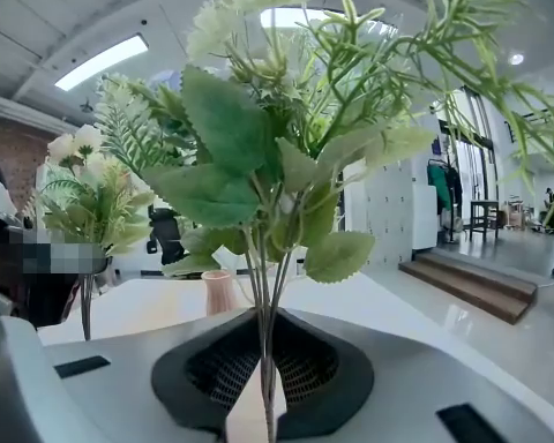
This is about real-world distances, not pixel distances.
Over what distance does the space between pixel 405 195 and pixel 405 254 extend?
2.960 feet

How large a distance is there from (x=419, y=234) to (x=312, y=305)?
294.1 cm

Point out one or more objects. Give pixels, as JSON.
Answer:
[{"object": "paper tag", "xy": [242, 441]}]

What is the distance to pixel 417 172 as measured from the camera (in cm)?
261.6

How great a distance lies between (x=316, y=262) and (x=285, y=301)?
0.317 metres

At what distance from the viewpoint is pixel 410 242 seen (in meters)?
2.347

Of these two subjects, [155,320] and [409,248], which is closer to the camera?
[155,320]

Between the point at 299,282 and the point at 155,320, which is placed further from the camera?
the point at 299,282

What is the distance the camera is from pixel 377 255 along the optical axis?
93.04 inches

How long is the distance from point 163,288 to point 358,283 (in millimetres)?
585

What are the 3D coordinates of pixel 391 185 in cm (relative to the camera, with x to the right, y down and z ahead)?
(167.9, -53.5, 228.5)

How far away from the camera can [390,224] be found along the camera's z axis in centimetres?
232.6

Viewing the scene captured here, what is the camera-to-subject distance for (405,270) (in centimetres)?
225.3

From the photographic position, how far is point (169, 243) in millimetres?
2036

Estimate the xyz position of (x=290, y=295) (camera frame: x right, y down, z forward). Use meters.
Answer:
(0.035, 0.188, 0.419)

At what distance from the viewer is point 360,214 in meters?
2.468

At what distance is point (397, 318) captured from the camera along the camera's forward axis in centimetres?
27.4
